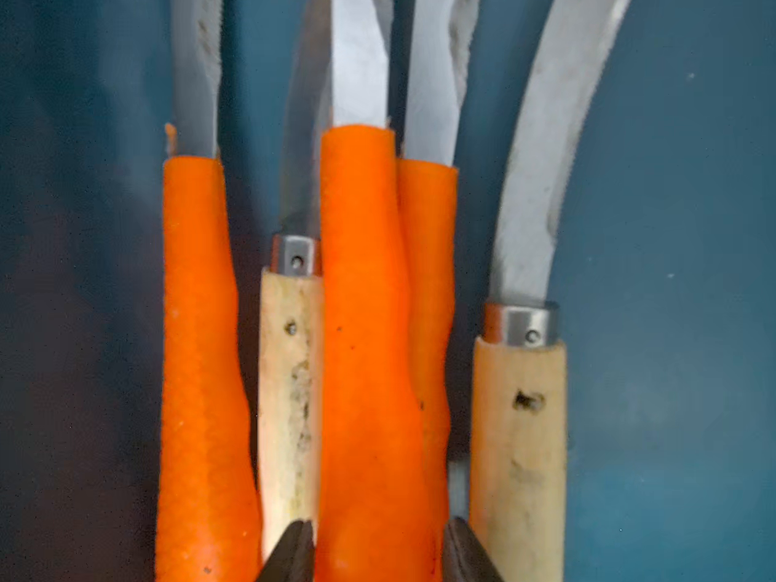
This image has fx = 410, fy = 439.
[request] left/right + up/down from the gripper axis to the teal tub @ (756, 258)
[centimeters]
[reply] Right 8.9 cm / up 5.4 cm
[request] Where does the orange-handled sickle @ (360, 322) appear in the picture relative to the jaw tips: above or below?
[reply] Above
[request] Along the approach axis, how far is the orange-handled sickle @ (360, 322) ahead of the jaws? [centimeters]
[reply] About 1.1 cm
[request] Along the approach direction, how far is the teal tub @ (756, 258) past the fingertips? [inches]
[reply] About 1.2 in
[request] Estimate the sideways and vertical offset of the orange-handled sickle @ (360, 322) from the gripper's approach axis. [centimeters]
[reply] Left 0.4 cm / up 4.8 cm
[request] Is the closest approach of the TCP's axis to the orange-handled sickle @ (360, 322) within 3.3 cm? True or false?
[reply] False
